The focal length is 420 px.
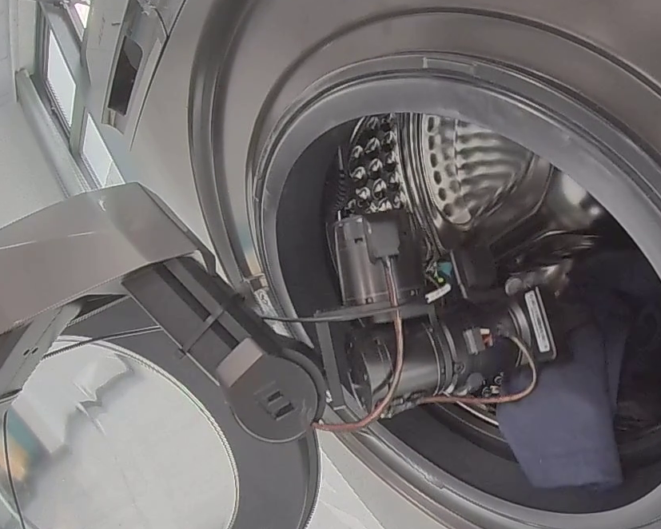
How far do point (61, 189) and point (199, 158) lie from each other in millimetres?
3667

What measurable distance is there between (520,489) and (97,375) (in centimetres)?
37.7

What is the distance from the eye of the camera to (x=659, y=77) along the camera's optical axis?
9.0 cm

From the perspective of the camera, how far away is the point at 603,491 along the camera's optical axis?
0.21 meters

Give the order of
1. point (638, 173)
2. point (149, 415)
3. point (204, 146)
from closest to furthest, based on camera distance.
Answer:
point (638, 173)
point (204, 146)
point (149, 415)

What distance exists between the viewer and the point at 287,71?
20.6 cm

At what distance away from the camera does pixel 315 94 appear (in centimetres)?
19.5

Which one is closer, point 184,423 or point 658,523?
point 658,523

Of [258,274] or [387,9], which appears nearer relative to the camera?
[387,9]

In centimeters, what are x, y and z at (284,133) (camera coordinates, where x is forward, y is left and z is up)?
(22.6, 2.6, 7.1)

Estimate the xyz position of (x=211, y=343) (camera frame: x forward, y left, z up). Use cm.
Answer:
(22.6, 6.6, -4.1)

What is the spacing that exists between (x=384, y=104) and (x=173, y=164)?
24.3cm

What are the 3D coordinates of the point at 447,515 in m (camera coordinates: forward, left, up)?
(0.341, -0.106, -0.239)

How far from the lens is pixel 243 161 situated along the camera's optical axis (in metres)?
0.28

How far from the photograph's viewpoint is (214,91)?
25.6 cm

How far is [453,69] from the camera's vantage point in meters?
0.14

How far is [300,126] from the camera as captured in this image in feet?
0.70

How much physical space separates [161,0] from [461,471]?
402mm

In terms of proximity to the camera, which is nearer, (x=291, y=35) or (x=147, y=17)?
(x=291, y=35)

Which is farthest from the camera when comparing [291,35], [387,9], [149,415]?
[149,415]

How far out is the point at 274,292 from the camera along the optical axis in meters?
0.34

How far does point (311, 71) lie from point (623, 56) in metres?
0.14

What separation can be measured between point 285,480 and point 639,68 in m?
0.42
